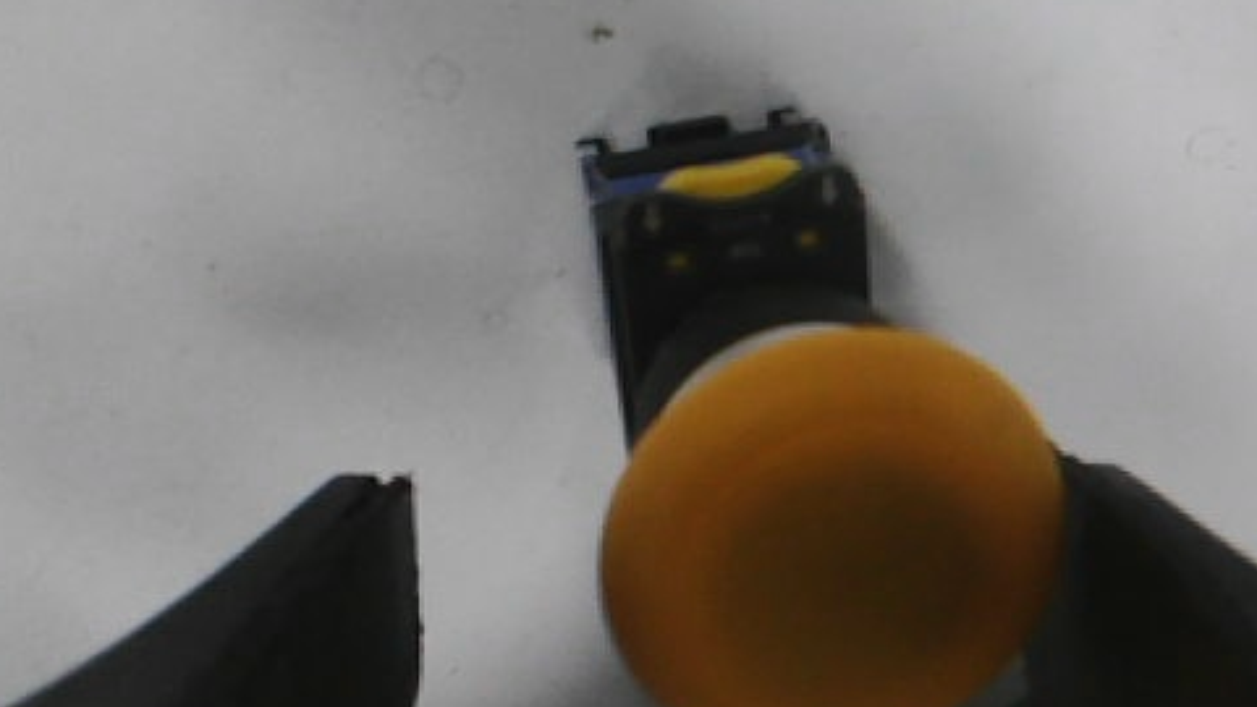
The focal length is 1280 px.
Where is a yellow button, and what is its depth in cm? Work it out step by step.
Location: (831, 543)
Opposite edges: (635, 669), (1032, 415)
Apparent span = √((1032 - 635)² + (669 - 415)²) = 471 px
Physical span ≈ 3.8 cm
Depth = focal length · physical span / apparent span = 1280 · 3.8 / 471 = 10.3 cm
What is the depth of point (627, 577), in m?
0.100
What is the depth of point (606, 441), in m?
0.182
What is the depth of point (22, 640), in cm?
17.7
